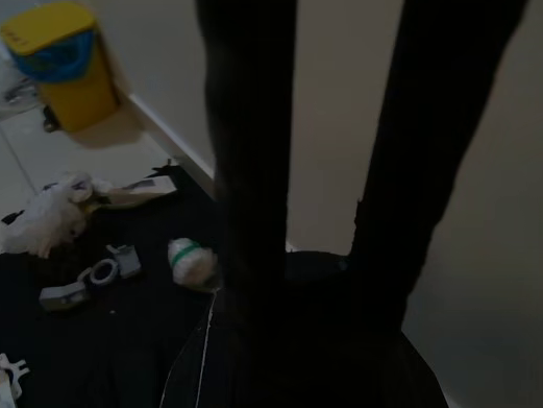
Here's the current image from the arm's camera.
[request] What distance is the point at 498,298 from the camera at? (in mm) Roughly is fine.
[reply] 433
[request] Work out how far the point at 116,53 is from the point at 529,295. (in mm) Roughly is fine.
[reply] 967
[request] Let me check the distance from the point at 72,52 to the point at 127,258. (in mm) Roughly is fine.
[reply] 518
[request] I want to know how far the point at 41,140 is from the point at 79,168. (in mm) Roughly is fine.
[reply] 175
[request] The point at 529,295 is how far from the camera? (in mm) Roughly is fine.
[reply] 401
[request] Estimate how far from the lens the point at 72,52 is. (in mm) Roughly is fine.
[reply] 987
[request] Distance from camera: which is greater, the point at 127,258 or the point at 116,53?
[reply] point at 116,53
